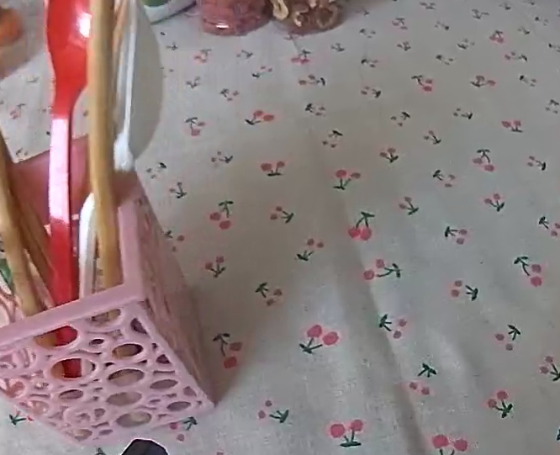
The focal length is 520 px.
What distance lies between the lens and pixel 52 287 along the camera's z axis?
185mm

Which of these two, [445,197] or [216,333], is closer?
[216,333]

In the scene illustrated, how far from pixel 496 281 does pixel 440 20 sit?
24.5 cm

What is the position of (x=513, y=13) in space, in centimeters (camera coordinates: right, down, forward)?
(18.7, -19.0, 38.3)

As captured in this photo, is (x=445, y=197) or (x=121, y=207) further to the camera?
(x=445, y=197)

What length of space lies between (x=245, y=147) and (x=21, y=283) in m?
0.17

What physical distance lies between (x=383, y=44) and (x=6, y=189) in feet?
0.94

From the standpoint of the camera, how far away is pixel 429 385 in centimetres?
20.6

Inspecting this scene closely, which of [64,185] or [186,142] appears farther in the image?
[186,142]

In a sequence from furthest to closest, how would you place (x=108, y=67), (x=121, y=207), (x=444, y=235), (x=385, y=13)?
(x=385, y=13)
(x=444, y=235)
(x=121, y=207)
(x=108, y=67)

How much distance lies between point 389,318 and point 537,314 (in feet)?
0.23

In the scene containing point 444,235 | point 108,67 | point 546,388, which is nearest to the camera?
point 108,67

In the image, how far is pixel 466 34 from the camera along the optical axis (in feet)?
1.20

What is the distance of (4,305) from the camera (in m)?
0.18

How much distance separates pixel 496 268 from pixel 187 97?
0.23 meters

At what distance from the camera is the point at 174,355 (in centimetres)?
17.0

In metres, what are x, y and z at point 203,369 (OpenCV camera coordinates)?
(-0.034, 0.059, 0.215)

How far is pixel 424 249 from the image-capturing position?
0.25 metres

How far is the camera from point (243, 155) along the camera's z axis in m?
0.31

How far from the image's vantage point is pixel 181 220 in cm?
28.2

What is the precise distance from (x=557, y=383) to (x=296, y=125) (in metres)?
0.21

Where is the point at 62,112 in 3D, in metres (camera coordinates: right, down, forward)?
(-0.075, -0.040, 0.162)

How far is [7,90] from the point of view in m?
0.39
